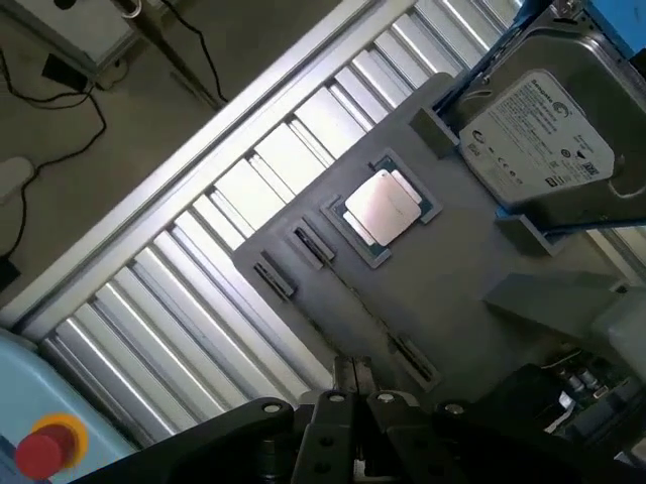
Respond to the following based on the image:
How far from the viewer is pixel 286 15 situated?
3.555 feet

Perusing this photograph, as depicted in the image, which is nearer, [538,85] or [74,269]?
[538,85]

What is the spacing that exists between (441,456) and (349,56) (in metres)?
0.279

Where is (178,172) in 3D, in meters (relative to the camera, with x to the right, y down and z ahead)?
(-0.105, -0.054, 0.289)

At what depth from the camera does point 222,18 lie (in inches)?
42.78

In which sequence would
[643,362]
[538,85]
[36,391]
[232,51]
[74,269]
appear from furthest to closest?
1. [232,51]
2. [74,269]
3. [36,391]
4. [538,85]
5. [643,362]

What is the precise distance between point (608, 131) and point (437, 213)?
0.123m

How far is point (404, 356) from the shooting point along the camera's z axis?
0.268m

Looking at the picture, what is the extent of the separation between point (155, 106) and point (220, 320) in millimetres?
1026

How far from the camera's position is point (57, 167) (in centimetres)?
112.9

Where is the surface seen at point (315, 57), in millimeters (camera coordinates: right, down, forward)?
(-5, -141, 294)

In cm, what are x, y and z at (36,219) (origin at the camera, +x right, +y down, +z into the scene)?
(-82.1, -7.8, 113.0)

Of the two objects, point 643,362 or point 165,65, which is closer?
point 643,362

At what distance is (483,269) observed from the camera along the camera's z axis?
28.4 centimetres

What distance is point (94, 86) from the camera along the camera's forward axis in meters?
1.126

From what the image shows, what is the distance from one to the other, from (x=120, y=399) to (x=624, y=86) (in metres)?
0.345

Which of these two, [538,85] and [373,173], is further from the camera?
[373,173]

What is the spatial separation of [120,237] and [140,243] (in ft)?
0.058

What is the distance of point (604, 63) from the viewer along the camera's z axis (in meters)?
0.141

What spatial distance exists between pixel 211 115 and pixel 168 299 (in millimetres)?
942

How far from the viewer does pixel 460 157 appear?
28.4 cm

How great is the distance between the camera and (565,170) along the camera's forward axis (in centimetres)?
19.7

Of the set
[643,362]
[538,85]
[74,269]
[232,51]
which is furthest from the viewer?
[232,51]
